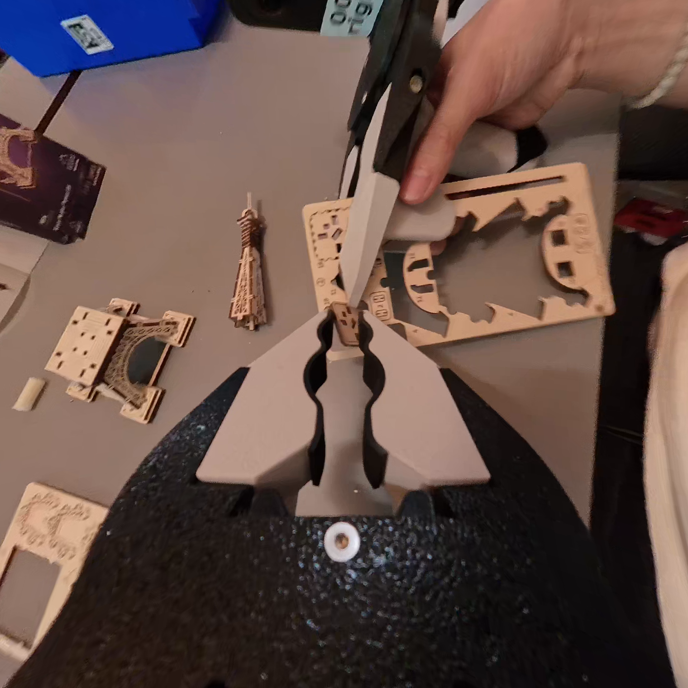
Say how far the point at (625, 13) is from the blue box at (111, 25). I need it in cm.

46.8

The point at (230, 268) and the small pale cylinder at (30, 392): distance, in cm?

18.8

If you stretched a string from the laser-cut wooden parts sheet at (521, 297) straight to the dark printed carton at (48, 201), how long would it be, in cm?

40.8

Estimate the camera's range to the small pale cylinder at (30, 392). I need it in cm.

23.1

What's the depth to the laser-cut wooden parts sheet at (521, 297), in cm?

17.9

how far behind the slender wooden tower spire at (249, 268), depth-wise, is the blue box at (111, 25), in cm?

10.5

What distance is the dark printed carton at (48, 201) from the camera at, in cm?

26.8

How far does the camera sit from the point at (304, 412), in cm?

8.0

